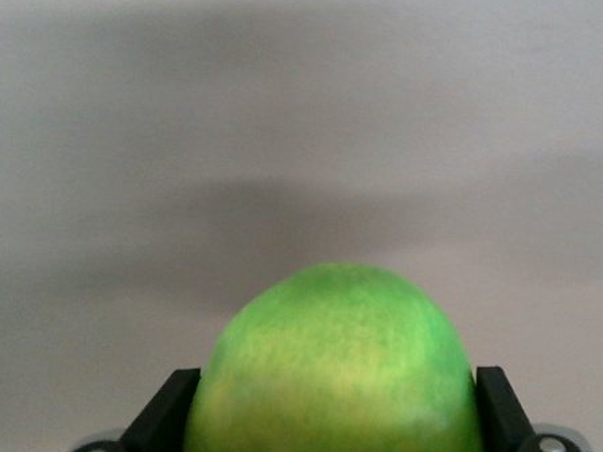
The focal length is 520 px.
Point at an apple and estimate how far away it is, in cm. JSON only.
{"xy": [335, 394], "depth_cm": 11.6}
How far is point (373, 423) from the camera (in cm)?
11.5
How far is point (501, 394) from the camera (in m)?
0.131
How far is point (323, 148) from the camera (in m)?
0.269
